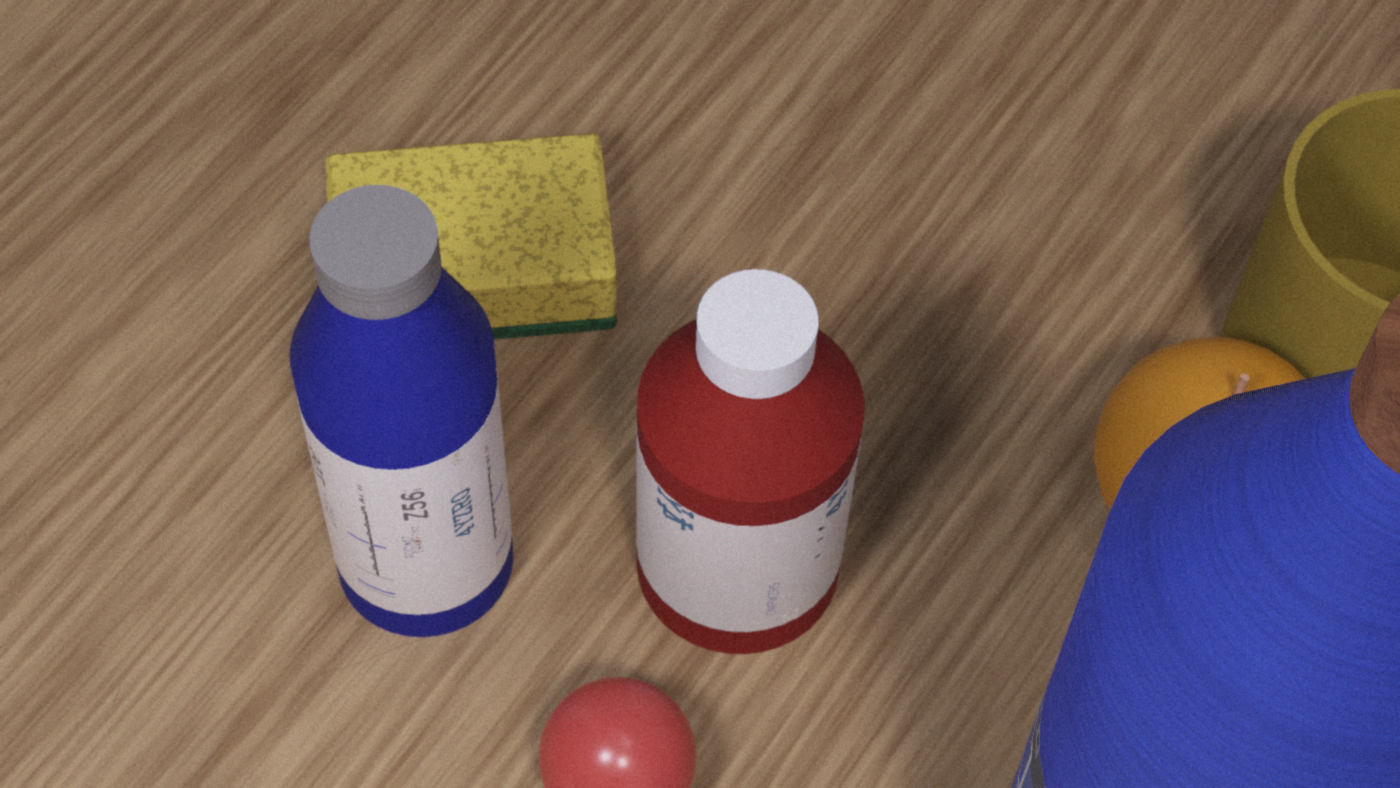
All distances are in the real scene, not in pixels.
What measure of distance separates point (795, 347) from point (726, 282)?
0.025 meters

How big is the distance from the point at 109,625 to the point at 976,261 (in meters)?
0.290

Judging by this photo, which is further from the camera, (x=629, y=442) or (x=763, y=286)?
(x=629, y=442)

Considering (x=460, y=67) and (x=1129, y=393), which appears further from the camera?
(x=460, y=67)

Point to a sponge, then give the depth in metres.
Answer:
[511,224], 0.714 metres

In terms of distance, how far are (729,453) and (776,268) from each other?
163 mm

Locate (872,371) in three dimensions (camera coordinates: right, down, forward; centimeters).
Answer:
(5.3, -0.7, 72.6)

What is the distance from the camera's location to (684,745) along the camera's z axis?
0.623 m

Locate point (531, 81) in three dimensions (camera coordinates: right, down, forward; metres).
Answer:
(-0.056, -0.104, 0.784)

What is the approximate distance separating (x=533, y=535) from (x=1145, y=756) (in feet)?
0.971

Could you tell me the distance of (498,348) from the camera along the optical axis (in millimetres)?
727

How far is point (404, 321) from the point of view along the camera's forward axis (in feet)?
1.838

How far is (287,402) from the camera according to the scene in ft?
2.346

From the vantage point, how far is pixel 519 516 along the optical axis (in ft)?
2.285

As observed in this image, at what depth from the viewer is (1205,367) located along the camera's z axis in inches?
25.89

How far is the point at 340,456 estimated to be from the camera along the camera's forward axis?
59.4cm

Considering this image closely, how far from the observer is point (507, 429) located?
0.712m
